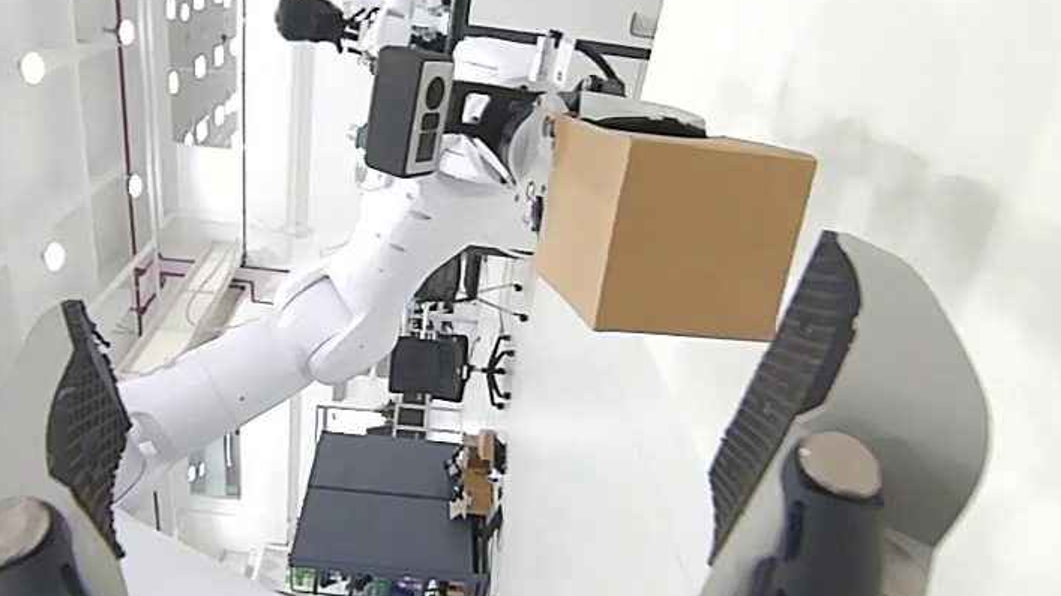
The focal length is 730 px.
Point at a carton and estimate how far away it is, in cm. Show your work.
Location: (679, 231)
Edges: (655, 334), (685, 135)
Span in pixels = sqrt((685 - 655)**2 + (334 - 135)**2) = 201 px
True span ~ 8.6 cm
Distance from the camera = focal length * true span / span in pixels = 730 * 8.6 / 201 = 31.2 cm
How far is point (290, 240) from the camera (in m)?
7.54
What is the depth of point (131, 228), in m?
7.21
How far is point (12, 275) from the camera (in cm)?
556.6
